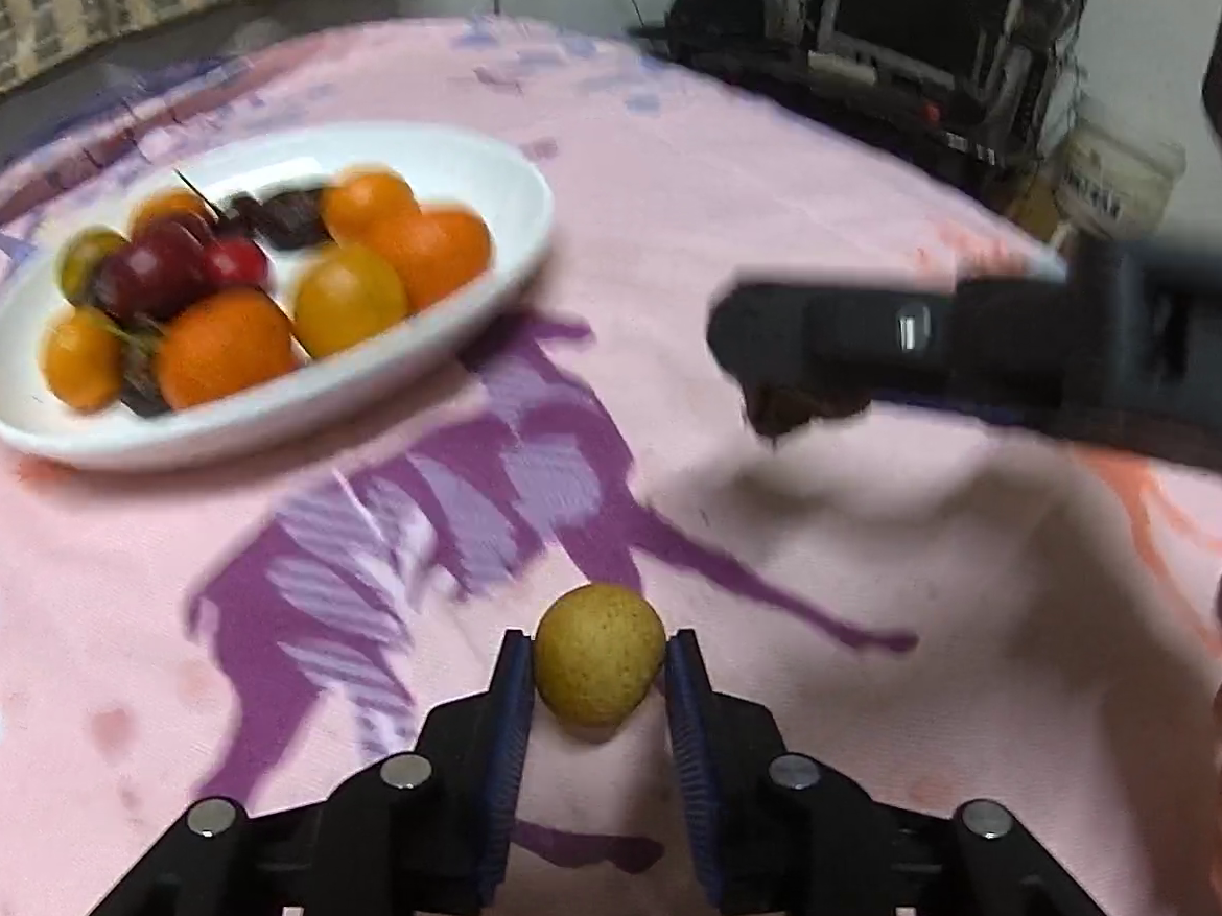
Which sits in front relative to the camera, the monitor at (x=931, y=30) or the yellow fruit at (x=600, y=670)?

the yellow fruit

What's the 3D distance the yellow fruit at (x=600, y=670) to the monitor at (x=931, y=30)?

roughly 1493 millimeters

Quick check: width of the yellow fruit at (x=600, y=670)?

roughly 26 millimeters

